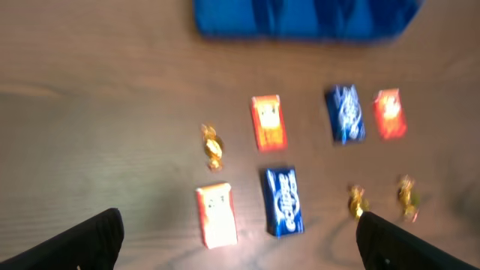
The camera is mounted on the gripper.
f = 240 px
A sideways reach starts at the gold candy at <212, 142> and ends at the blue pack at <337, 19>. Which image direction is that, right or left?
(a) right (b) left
(a) right
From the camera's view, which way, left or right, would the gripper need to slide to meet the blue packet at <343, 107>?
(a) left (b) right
(b) right
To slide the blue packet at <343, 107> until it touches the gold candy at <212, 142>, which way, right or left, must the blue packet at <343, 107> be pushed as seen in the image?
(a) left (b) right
(a) left
